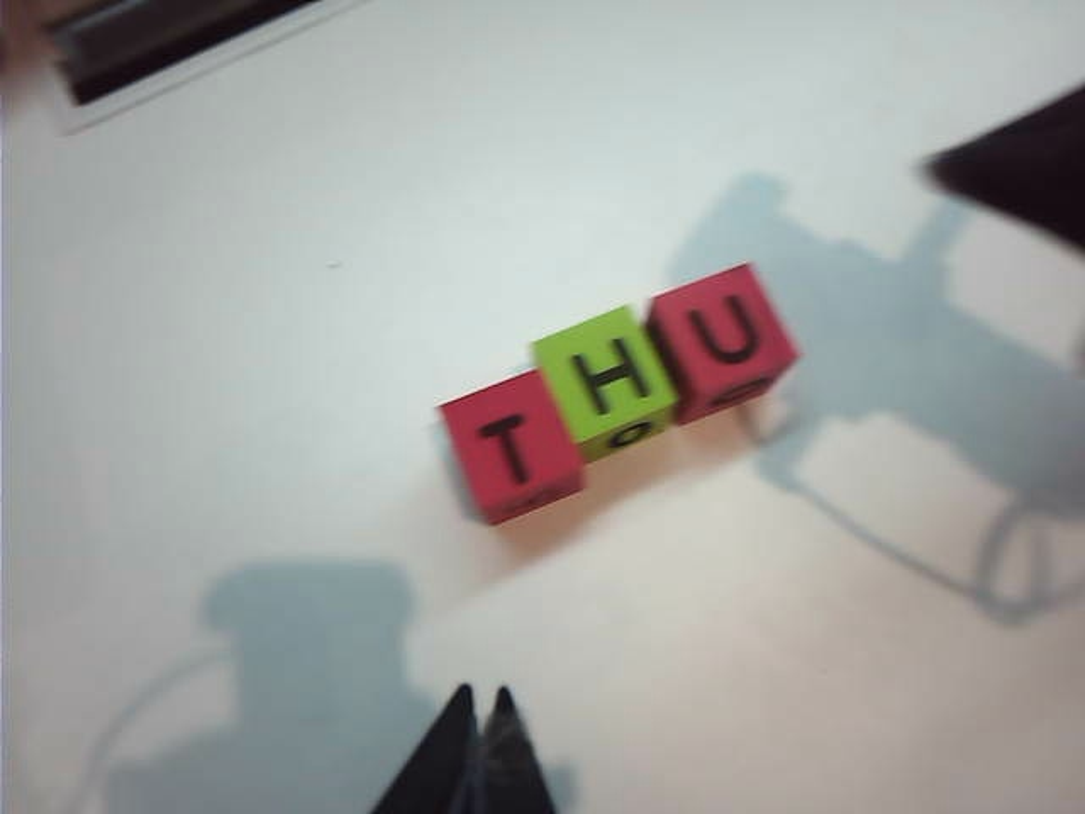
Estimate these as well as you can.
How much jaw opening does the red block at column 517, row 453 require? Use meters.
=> 0.048 meters
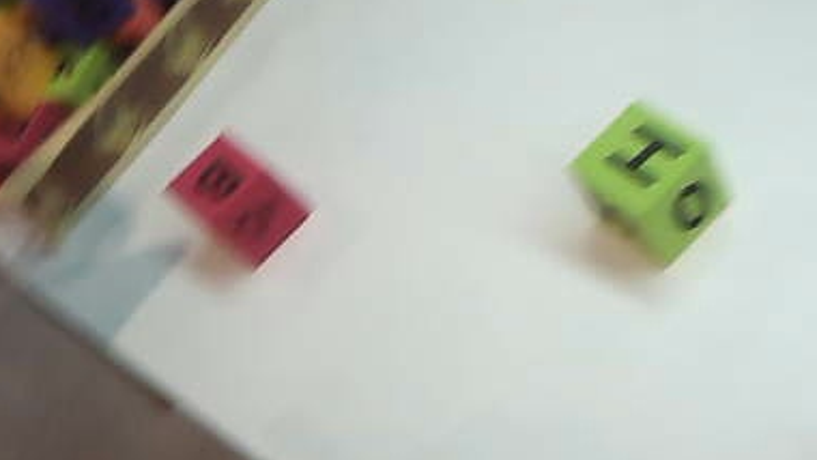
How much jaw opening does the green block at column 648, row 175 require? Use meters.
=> 0.068 meters
